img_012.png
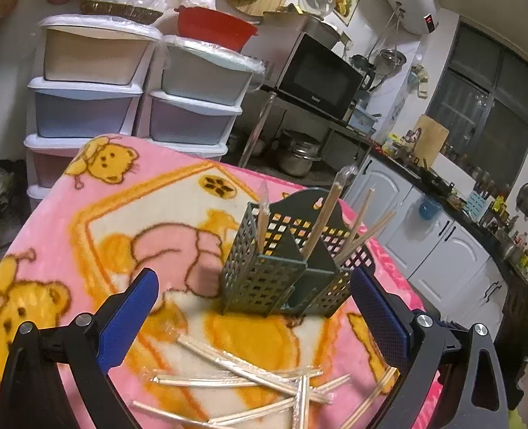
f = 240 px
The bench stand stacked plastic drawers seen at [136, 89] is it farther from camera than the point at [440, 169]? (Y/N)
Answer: N
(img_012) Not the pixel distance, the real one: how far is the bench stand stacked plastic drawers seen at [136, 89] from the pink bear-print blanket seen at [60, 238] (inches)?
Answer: 18.7 in
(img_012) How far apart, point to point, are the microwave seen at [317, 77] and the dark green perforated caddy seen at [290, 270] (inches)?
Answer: 33.3 in
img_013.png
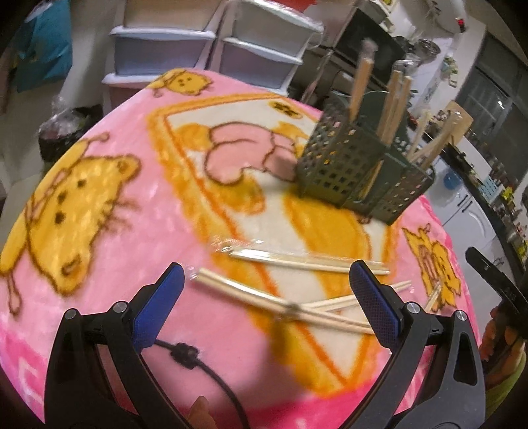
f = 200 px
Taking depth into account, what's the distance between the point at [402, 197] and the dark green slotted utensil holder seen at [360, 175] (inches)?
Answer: 3.5 in
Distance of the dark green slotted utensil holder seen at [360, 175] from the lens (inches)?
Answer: 8.6 in
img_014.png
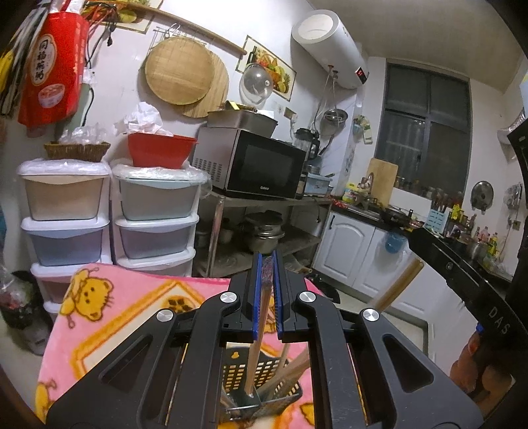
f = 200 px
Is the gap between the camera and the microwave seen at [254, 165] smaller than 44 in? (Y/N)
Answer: Y
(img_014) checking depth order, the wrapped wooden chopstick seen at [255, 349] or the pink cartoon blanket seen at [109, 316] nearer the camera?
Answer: The wrapped wooden chopstick
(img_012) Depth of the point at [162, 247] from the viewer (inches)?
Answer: 12.4 in
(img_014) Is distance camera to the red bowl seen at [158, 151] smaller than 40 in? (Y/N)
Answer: Y
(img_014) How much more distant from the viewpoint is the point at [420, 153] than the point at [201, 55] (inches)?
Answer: 35.8 in
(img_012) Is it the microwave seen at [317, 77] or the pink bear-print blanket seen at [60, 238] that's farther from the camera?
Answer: The microwave
